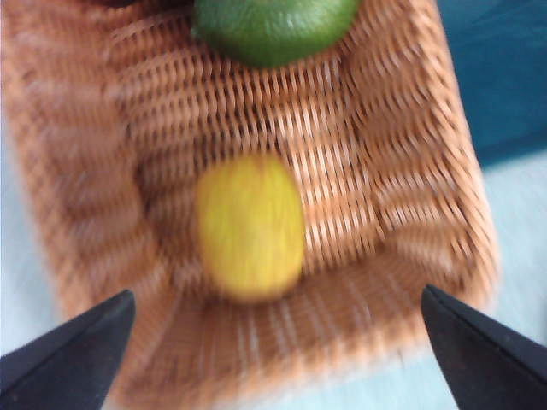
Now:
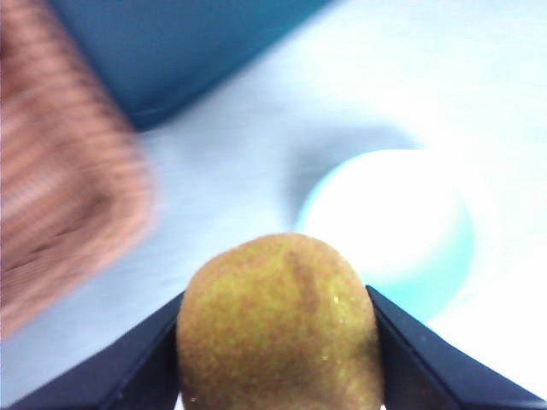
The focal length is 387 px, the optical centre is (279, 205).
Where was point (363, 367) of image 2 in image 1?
moved
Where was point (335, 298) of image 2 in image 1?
moved
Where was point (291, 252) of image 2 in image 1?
moved
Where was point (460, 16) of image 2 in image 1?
out of view
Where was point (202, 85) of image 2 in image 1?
[508, 149]
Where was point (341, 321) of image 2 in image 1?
moved
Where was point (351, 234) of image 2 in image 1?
out of view
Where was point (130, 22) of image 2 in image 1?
[460, 57]
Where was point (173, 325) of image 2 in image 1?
on the gripper
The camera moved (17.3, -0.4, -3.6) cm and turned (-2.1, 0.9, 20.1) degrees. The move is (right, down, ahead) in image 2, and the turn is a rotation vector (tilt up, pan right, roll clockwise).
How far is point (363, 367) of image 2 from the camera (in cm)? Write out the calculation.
Same point in image 1: it moved, so can't triangulate
Estimated depth ≈ 8.6 cm
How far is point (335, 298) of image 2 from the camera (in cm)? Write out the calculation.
Same point in image 1: it moved, so can't triangulate
Estimated depth ≈ 8.8 cm
